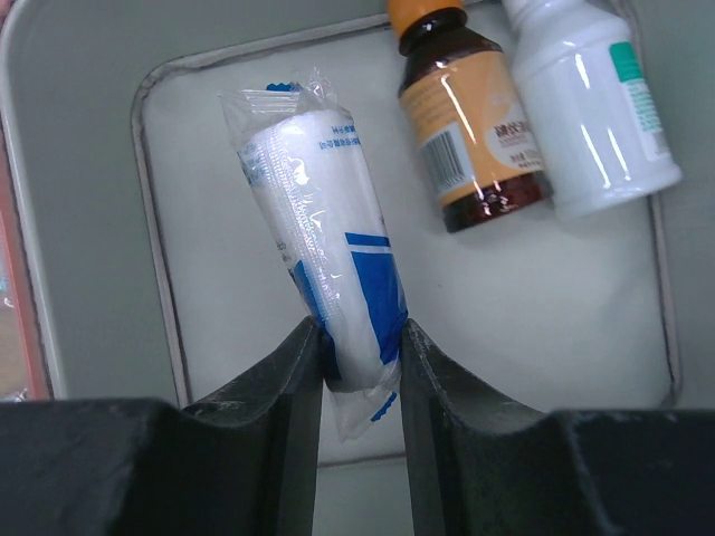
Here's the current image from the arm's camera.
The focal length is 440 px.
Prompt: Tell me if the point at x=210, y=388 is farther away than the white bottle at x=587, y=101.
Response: yes

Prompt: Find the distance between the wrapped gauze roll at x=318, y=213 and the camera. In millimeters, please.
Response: Around 124 millimeters.

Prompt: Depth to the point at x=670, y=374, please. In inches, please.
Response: 7.9 inches or so.

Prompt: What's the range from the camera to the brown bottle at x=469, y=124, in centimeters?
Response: It's roughly 16.3 centimeters from the lens.

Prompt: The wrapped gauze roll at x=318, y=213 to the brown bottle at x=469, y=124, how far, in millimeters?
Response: About 76 millimeters.

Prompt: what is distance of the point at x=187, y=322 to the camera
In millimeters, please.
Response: Somewhere near 227 millimeters.

